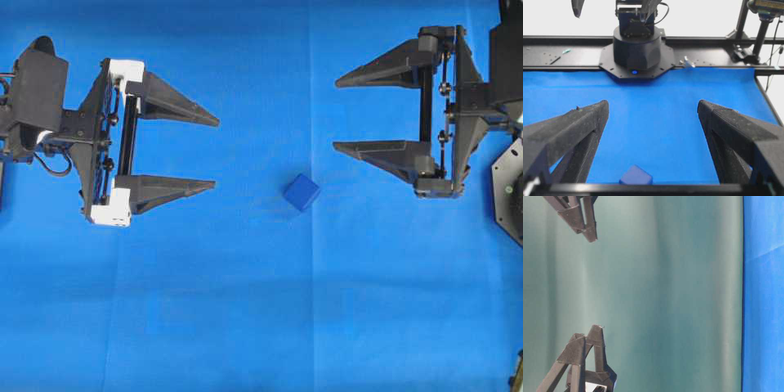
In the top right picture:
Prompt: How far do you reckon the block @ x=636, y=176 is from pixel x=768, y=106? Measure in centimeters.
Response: It comes to 36.6 cm.

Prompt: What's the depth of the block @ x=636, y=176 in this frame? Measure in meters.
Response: Somewhere near 0.400 m.

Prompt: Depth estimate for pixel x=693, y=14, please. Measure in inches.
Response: Approximately 37.1 in.

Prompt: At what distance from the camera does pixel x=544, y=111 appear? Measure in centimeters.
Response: Looks like 56.8 cm.

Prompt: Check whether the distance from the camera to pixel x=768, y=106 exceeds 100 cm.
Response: no

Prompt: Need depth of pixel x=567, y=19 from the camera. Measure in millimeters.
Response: It's 927 mm away.

